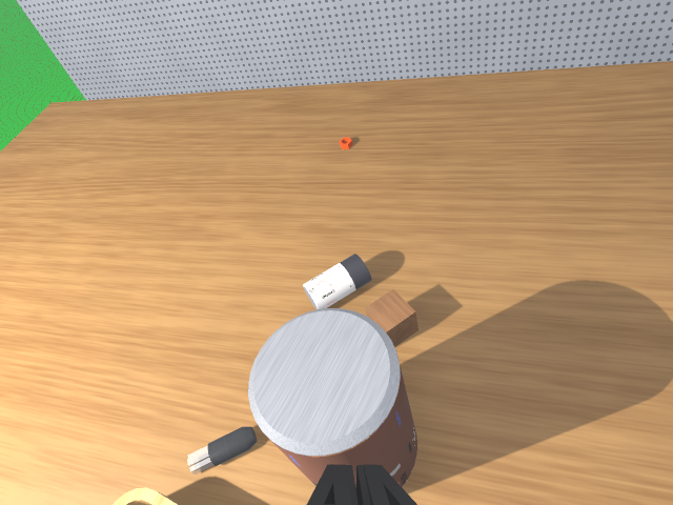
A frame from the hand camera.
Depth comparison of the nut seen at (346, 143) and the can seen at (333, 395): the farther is the nut.
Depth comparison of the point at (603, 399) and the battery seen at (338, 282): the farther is the battery seen at (338, 282).
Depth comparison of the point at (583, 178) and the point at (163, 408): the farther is the point at (583, 178).
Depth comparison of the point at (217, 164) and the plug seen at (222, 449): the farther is the point at (217, 164).
